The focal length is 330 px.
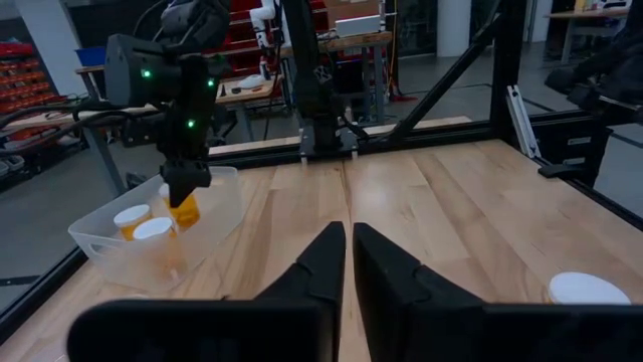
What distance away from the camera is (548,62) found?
4.615m

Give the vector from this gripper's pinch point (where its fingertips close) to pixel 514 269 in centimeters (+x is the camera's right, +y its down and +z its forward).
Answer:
(19.4, 7.3, 23.7)

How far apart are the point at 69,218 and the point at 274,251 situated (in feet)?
9.576

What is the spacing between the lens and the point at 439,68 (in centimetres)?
490.3

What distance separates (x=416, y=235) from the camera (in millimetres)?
422

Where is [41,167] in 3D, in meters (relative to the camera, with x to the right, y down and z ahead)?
(-3.268, -0.194, 3.719)

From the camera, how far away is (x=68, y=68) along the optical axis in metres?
4.531

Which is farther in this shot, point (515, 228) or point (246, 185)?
point (246, 185)

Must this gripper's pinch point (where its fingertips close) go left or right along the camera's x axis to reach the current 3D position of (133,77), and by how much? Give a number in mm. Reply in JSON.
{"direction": "left", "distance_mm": 210}

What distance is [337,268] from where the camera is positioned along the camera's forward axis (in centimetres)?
7.3

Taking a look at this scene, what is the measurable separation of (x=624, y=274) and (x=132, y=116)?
575 millimetres

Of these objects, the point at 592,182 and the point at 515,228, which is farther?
the point at 592,182

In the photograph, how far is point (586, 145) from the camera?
0.676 m

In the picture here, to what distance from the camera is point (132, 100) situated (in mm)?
345

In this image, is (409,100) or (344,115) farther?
(409,100)

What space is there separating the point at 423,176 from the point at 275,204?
26.1 centimetres

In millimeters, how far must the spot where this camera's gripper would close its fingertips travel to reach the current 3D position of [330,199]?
430

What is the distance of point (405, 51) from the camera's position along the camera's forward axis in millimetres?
5247

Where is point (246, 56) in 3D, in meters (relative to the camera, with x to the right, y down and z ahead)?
(-1.006, -1.650, 4.201)

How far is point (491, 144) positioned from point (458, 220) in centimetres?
30.3

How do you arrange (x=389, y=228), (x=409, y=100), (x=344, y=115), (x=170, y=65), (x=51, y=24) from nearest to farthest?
1. (x=170, y=65)
2. (x=389, y=228)
3. (x=344, y=115)
4. (x=409, y=100)
5. (x=51, y=24)

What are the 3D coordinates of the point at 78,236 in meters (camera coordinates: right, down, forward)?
(-0.292, 0.062, 0.382)

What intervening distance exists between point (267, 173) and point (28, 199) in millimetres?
3598

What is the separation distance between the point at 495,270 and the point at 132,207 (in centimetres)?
46.2

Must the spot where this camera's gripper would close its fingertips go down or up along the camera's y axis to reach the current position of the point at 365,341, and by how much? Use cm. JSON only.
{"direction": "down", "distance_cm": 12.2}

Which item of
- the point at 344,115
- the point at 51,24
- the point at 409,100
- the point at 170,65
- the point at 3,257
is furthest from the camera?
the point at 51,24

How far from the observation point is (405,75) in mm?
4850
